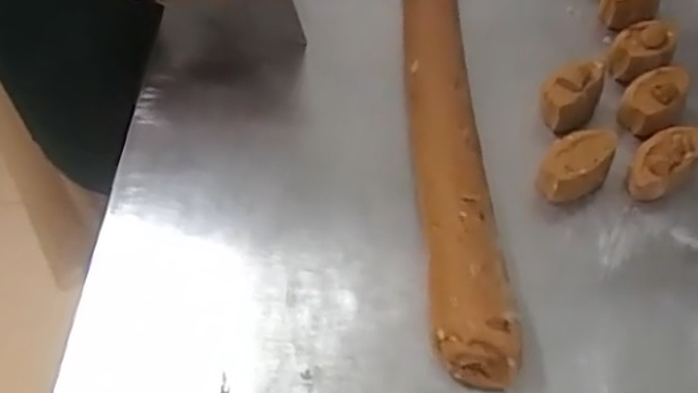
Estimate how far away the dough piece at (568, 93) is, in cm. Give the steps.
Endpoints: (572, 62), (572, 131)
Actual size ≈ 5.8 cm
Size in the image = 131 − 62 = 69 px
Focal length ≈ 740 px
Depth = focal length × actual size / size in the image = 740 × 5.8 / 69 = 62.2 cm
